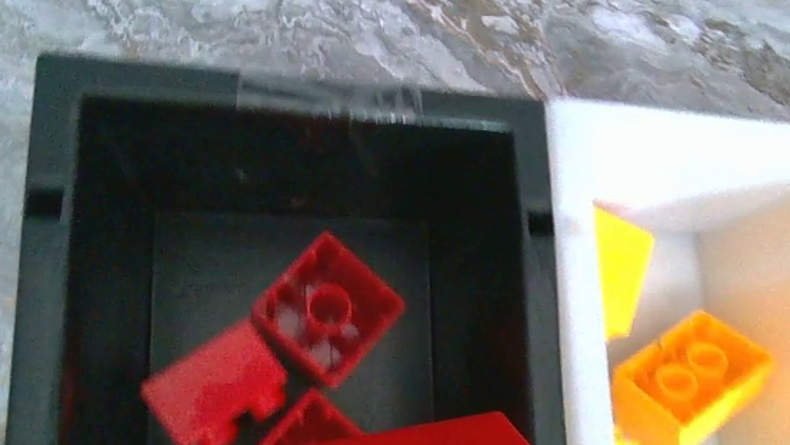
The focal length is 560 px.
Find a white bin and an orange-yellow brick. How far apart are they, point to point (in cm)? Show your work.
White bin: at (742, 201), depth ~ 19.8 cm
Orange-yellow brick: at (682, 387), depth ~ 19.7 cm
Offset across the image ~ 7.0 cm
Depth offset = 19.8 - 19.7 = 0.1 cm
Total distance = sqrt(offset across the image**2 + depth offset**2) = sqrt(7.0**2 + 0.1**2) = 7.0 cm
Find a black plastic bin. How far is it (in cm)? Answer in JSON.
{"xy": [180, 182], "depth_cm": 16.7}
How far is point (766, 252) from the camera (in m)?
0.208
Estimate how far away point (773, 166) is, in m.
0.170
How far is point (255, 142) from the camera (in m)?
0.144
